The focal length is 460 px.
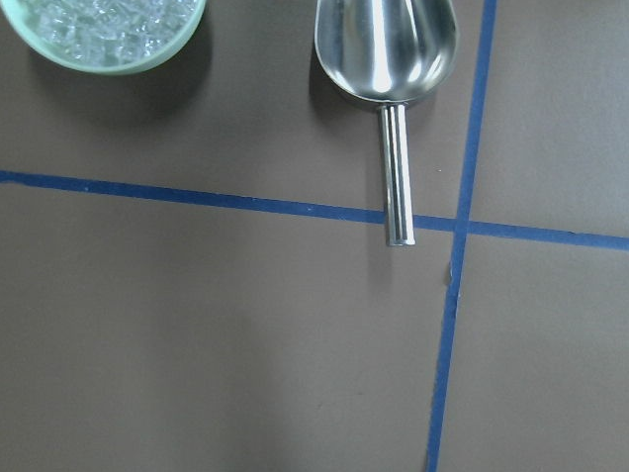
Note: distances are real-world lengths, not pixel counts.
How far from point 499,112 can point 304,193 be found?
0.163 metres

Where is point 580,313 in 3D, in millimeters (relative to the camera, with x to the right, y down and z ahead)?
(210, 61, 360)

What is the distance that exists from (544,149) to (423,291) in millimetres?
144

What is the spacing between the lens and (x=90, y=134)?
1.124 ft

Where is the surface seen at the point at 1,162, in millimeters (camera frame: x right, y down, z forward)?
(-234, -55, 342)

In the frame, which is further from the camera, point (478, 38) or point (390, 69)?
point (478, 38)

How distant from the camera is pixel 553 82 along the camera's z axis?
35.2 cm

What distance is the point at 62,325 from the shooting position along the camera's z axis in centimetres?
34.8

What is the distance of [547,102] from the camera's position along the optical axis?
0.352 meters

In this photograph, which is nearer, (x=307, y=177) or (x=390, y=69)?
(x=390, y=69)

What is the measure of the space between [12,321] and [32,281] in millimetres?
34

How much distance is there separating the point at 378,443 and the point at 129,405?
196 millimetres

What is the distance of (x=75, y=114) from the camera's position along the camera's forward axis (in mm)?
342

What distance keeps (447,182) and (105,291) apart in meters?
0.275

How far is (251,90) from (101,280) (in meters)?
0.184

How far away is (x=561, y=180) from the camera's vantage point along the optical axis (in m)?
0.355

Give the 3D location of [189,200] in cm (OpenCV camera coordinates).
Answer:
(-9.5, -2.7, 34.7)

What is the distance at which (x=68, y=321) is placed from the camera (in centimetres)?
34.8

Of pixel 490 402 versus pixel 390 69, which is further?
pixel 490 402

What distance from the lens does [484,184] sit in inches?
13.93

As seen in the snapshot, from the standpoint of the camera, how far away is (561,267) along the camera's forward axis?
358 mm
